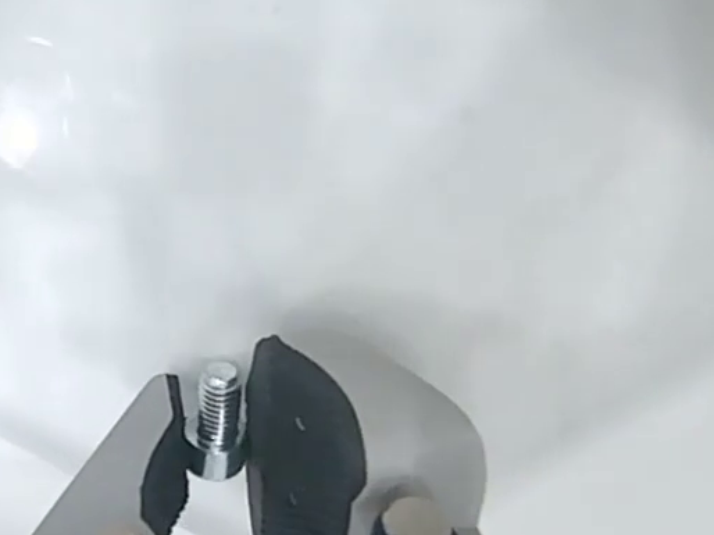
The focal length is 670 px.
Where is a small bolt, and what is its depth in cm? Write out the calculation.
Location: (217, 437)
Opposite edges: (213, 481), (220, 360)
Apparent size = sqrt((220 - 213)^2 + (481 - 360)^2) = 121 px
Physical size: about 2.3 cm
Distance from the camera = focal length * physical size / apparent size = 670 * 2.3 / 121 = 12.7 cm
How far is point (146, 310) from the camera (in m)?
0.135
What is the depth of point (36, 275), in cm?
13.1
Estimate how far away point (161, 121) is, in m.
0.111
